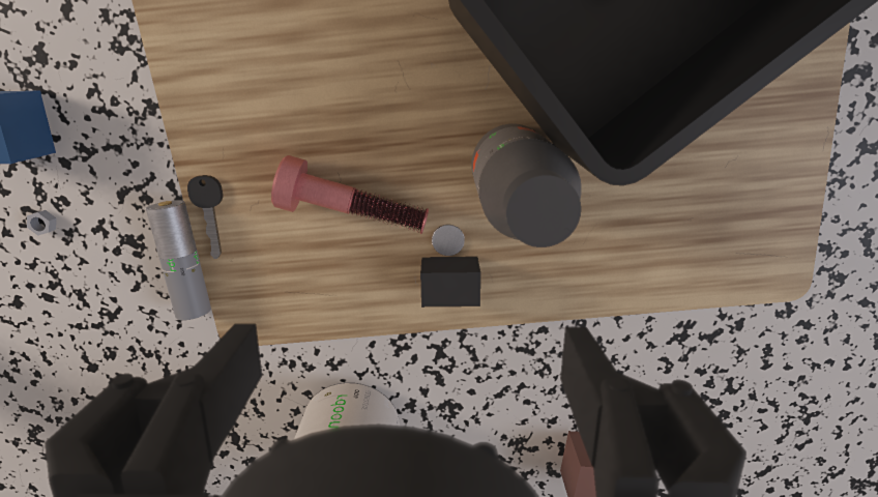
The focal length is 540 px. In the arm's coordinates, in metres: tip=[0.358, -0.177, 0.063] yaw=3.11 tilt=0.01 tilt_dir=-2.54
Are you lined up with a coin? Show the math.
Coin: at (447, 239)
Where the gripper would land: (424, 216)
Gap right in the image ≈ 0.015 m
Gap up in the image ≈ -0.020 m
Image right, in the arm's axes = (cos(yaw), sin(yaw)) = (cos(3.11), sin(3.11)) = (-1.000, 0.032)
Image up, in the arm's axes = (-sin(yaw), cos(yaw)) = (-0.032, -1.000)
Move = gap right × image right + gap up × image up = 0.015 × (-1.000, 0.032) + (-0.020) × (-0.032, -1.000) = (-0.014, 0.020) m
Target = tip + move = (0.358, -0.177) + (-0.014, 0.020) = (0.344, -0.157) m
Length of the move = √((-0.014)² + 0.020²) = 0.024 m
Lined up (within 0.02 m)? 0.024 ≥ 0.02, so no
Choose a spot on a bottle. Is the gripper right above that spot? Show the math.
Bottle: at (526, 185)
Where the gripper would land: (424, 216)
Gap right in the image ≈ 0.043 m
Gap up in the image ≈ 0.037 m
Image right, in the arm's axes = (cos(yaw), sin(yaw)) = (cos(3.11), sin(3.11)) = (-1.000, 0.032)
Image up, in the arm's axes = (-sin(yaw), cos(yaw)) = (-0.032, -1.000)
Move = gap right × image right + gap up × image up = 0.043 × (-1.000, 0.032) + 0.037 × (-0.032, -1.000) = (-0.044, -0.036) m
Target = tip + move = (0.358, -0.177) + (-0.044, -0.036) = (0.314, -0.213) m
Length of the move = √((-0.044)² + (-0.036)²) = 0.057 m
Lined up (within 0.02 m)? 0.057 ≥ 0.02, so no
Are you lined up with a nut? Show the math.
Nut: at (37, 226)
Where the gripper would land: (424, 216)
Gap right in the image ≈ -0.234 m
Gap up in the image ≈ -0.013 m
Image right, in the arm's axes = (cos(yaw), sin(yaw)) = (cos(3.11), sin(3.11)) = (-1.000, 0.032)
Image up, in the arm's axes = (-sin(yaw), cos(yaw)) = (-0.032, -1.000)
Move = gap right × image right + gap up × image up = -0.234 × (-1.000, 0.032) + (-0.013) × (-0.032, -1.000) = (0.234, 0.006) m
Target = tip + move = (0.358, -0.177) + (0.234, 0.006) = (0.592, -0.171) m
Length of the move = √(0.234² + 0.006²) = 0.234 m
Lined up (within 0.02 m)? 0.234 ≥ 0.02, so no
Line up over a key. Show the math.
Key: at (208, 203)
Where the gripper would land: (424, 216)
Gap right in the image ≈ -0.128 m
Gap up in the image ≈ 0.002 m
Image right, in the arm's axes = (cos(yaw), sin(yaw)) = (cos(3.11), sin(3.11)) = (-1.000, 0.032)
Image up, in the arm's axes = (-sin(yaw), cos(yaw)) = (-0.032, -1.000)
Move = gap right × image right + gap up × image up = -0.128 × (-1.000, 0.032) + 0.002 × (-0.032, -1.000) = (0.128, -0.006) m
Target = tip + move = (0.358, -0.177) + (0.128, -0.006) = (0.486, -0.183) m
Length of the move = √(0.128² + (-0.006)²) = 0.128 m
Lined up already (within 0.02 m)? 0.128 ≥ 0.02, so no
